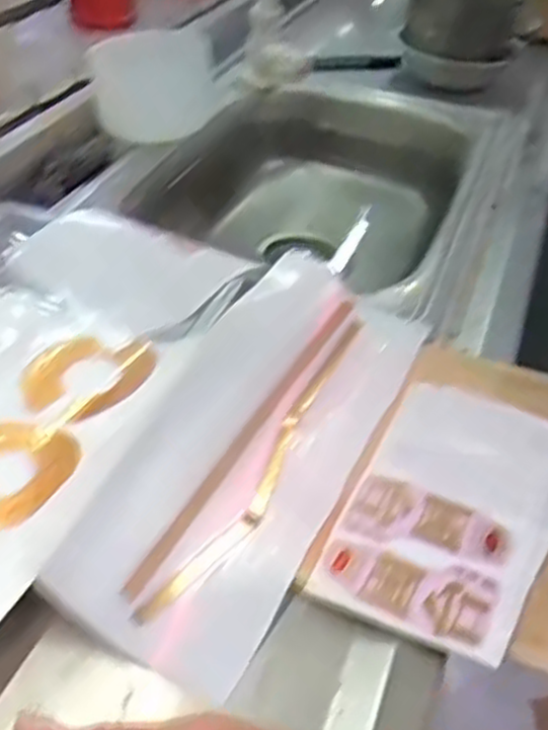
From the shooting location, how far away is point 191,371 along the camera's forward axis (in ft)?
1.637

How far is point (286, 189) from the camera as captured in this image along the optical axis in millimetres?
859

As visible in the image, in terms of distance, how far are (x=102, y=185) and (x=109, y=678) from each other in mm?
505

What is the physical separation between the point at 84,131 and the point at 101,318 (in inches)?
11.30

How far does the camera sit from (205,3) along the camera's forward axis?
1.054 m

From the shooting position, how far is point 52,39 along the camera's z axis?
969 mm

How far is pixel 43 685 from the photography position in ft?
1.230

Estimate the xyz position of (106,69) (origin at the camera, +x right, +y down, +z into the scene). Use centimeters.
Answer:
(-16.8, -29.8, 78.0)

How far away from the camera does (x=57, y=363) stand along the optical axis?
1.771 feet

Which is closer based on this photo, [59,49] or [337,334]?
[337,334]

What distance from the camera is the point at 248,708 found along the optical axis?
0.382 meters

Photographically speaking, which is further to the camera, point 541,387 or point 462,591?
point 541,387

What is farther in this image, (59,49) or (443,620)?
(59,49)

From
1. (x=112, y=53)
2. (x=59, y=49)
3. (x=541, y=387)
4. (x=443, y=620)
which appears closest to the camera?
(x=443, y=620)

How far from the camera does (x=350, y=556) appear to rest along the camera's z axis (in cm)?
42.6

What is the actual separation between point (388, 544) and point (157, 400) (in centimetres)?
15.8

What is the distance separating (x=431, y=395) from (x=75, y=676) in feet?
0.926

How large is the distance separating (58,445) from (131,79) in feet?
1.537

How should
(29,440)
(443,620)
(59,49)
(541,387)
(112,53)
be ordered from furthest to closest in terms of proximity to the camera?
(59,49) > (112,53) > (541,387) > (29,440) > (443,620)

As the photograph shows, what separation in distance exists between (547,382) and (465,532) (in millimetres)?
145

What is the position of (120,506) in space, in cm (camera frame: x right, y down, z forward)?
(-8.2, 7.5, 42.9)

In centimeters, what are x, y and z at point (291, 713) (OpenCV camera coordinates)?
(0.8, 16.2, 38.2)

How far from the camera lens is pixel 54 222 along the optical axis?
64.4 cm
